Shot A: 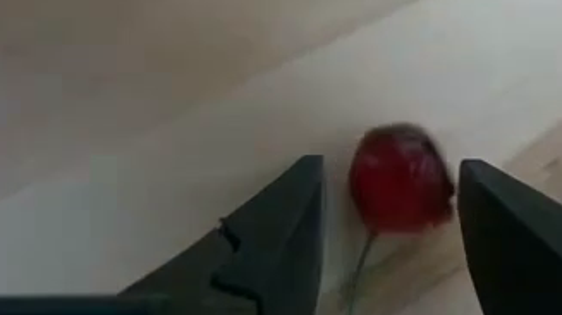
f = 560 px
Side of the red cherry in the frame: right.
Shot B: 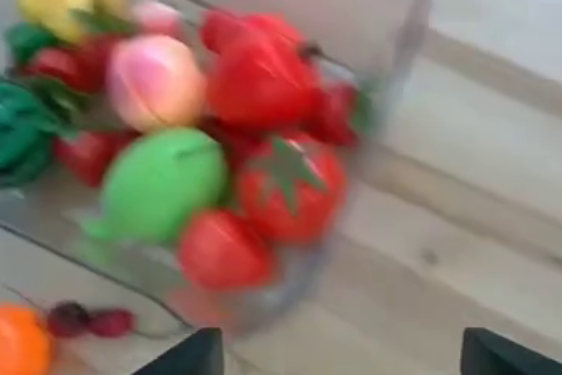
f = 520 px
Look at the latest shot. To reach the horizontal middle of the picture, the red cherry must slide right.
